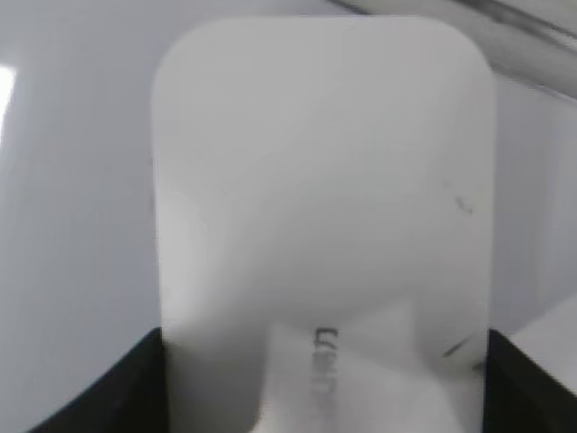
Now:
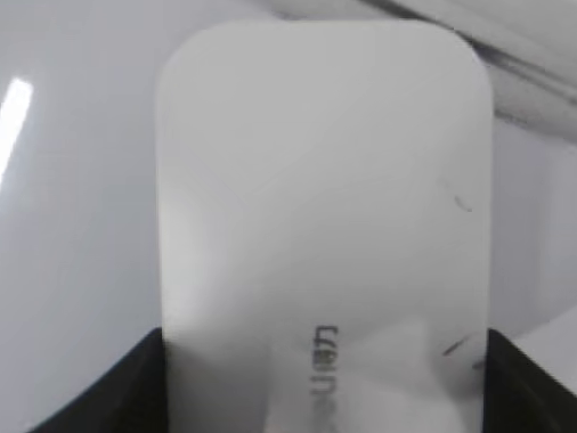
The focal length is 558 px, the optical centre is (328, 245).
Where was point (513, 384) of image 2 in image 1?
on the gripper
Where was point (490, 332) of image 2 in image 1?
on the gripper
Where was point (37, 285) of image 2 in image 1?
out of view
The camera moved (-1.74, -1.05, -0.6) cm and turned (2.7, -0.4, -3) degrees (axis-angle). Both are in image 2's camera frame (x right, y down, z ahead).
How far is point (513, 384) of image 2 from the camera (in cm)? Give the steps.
In image 1: it moves with the camera, so can't triangulate
Depth: about 9.3 cm
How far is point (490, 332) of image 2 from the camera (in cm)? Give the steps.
In image 1: it moves with the camera, so can't triangulate
Depth: about 11.3 cm
